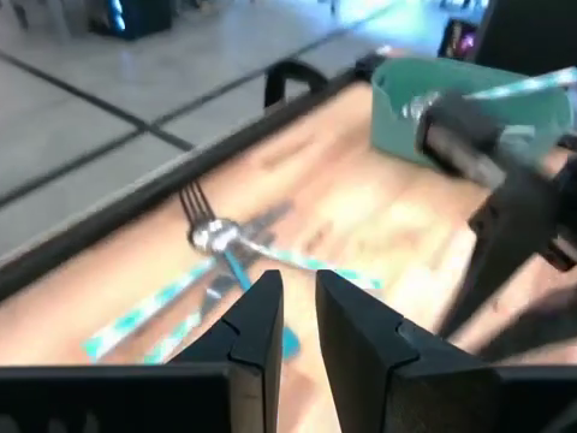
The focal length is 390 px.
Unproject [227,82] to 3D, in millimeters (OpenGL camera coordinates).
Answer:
(-393, 858, -2480)

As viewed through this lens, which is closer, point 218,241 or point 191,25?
point 218,241

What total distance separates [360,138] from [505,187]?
33.3 centimetres

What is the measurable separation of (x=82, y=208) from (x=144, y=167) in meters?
0.347

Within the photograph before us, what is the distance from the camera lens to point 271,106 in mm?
602

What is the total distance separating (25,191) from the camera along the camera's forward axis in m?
1.577

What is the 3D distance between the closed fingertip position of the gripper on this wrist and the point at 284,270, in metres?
0.224

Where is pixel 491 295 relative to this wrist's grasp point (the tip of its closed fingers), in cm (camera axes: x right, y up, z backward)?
(8.7, -1.5, -6.9)

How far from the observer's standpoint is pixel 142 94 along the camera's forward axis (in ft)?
7.530

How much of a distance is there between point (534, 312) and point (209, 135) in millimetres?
1948

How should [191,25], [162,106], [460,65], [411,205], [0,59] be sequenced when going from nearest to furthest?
[411,205] → [460,65] → [162,106] → [0,59] → [191,25]

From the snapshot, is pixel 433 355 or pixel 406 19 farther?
pixel 406 19

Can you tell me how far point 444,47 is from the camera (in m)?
2.318

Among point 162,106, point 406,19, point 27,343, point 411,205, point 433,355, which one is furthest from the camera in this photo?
point 406,19

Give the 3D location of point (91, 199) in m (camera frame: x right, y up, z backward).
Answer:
(-0.825, 0.073, -1.578)

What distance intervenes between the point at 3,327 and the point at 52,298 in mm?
37

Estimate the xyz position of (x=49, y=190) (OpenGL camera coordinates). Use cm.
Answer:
(-102.4, 11.1, -159.9)

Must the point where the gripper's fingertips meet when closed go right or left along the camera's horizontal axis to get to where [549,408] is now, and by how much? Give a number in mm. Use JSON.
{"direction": "right", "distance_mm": 21}

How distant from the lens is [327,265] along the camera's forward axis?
340 millimetres

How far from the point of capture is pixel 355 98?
0.587m

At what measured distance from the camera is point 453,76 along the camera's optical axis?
50.3 cm

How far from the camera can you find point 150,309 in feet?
0.928

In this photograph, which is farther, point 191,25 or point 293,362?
point 191,25

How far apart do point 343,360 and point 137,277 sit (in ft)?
0.880

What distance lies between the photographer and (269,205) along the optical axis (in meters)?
0.393

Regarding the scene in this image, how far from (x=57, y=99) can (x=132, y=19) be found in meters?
1.004

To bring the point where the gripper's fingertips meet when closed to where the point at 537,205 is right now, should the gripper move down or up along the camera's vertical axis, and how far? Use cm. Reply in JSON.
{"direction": "up", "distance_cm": 2.5}
